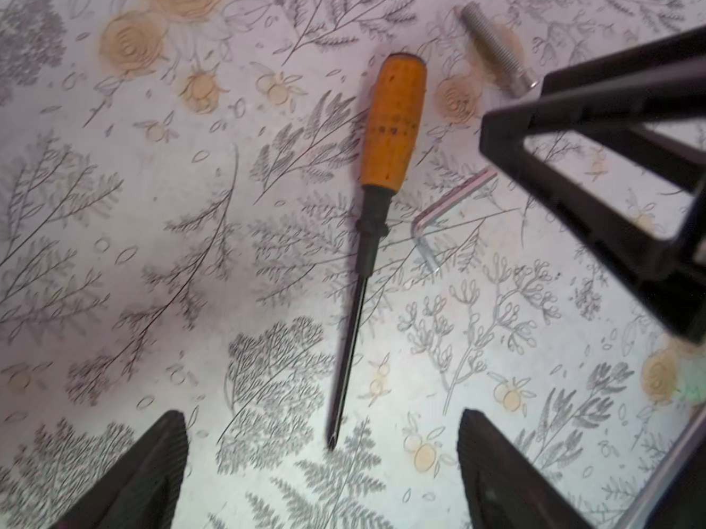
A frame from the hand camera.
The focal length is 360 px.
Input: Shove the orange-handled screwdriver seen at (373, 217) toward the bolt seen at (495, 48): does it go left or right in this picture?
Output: Right
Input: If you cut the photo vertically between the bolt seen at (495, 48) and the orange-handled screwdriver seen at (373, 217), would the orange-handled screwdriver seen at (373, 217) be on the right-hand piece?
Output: No
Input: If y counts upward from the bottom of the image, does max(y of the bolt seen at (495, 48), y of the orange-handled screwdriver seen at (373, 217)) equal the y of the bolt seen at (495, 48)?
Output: Yes
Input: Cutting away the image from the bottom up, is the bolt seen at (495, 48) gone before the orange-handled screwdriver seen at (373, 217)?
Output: No
